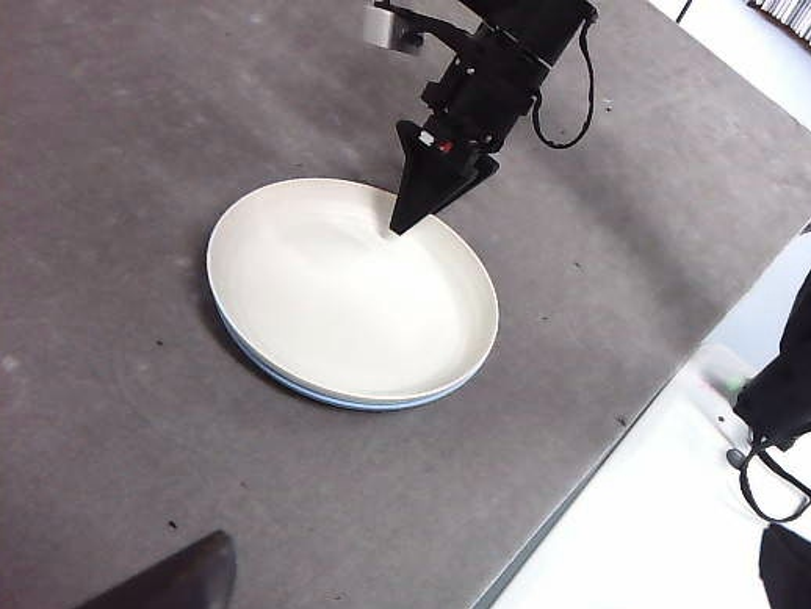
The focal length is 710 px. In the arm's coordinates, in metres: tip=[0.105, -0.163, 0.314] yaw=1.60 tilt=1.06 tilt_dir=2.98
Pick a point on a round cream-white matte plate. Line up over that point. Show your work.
Round cream-white matte plate: at (365, 317)
Going straight down, the gripper lands: below the image
Gap right in the image ~ -0.013 m
Gap up in the image ~ 0.303 m
Image right, in the arm's axes = (cos(yaw), sin(yaw)) = (cos(1.60), sin(1.60)) = (-0.029, 1.000)
Image up, in the arm's axes = (-sin(yaw), cos(yaw)) = (-1.000, -0.029)
Move = gap right * image right + gap up * image up = -0.013 * (-0.029, 1.000) + 0.303 * (-1.000, -0.029) = (-0.303, -0.022) m
New position = tip + move = (0.105, -0.163) + (-0.303, -0.022) = (-0.198, -0.185) m
Length of the move = sqrt((-0.303)**2 + (-0.022)**2) = 0.304 m
Lined up to begin with (within 0.02 m)? 0.304 >= 0.02, so no
